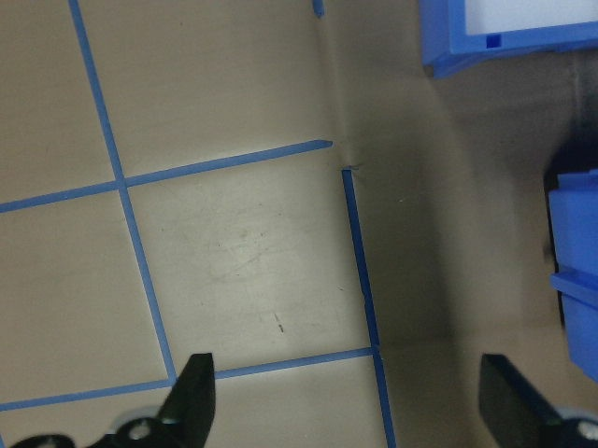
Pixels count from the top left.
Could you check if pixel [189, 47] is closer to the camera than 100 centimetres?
Yes
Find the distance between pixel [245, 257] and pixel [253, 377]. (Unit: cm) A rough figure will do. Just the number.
14
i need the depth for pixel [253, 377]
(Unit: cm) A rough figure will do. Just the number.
50
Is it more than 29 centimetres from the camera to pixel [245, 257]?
Yes
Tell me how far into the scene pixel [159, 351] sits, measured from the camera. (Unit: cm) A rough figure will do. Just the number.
50
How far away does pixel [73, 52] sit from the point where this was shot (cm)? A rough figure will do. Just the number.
44
